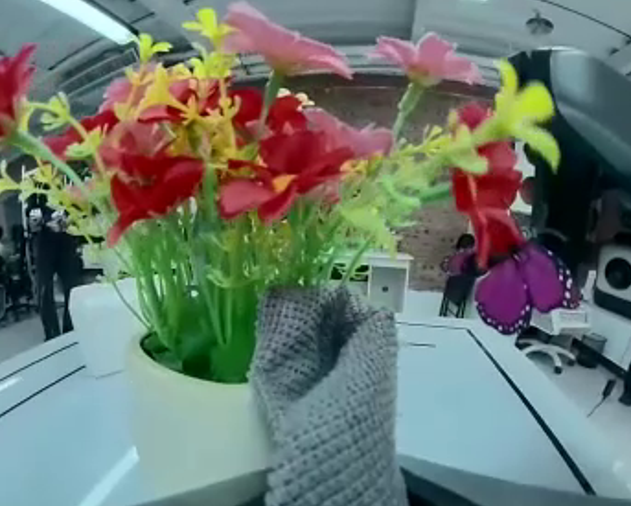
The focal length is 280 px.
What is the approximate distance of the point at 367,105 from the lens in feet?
9.117

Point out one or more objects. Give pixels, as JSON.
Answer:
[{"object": "limp cloth", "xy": [332, 440]}, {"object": "flowers", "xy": [201, 146]}]

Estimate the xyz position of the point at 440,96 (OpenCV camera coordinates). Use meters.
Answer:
(1.216, -1.659, 2.616)

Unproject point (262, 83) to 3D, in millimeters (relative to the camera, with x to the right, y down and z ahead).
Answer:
(-602, -1870, 2971)

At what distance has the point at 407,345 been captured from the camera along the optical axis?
1.036 feet

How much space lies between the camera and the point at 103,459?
126mm

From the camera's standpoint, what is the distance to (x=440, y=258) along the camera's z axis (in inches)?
107.61

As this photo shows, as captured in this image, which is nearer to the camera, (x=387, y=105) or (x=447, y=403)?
(x=447, y=403)

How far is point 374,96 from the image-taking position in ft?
9.034

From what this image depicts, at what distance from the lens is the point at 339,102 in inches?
111.45

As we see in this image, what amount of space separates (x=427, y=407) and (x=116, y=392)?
10.51 inches

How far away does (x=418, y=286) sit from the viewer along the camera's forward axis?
279.7 centimetres

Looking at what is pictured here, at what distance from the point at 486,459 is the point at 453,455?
0.023 metres

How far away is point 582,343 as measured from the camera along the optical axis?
1.706 metres

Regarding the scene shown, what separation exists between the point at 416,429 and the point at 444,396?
0.056 metres

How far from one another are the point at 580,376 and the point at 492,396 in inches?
100.24
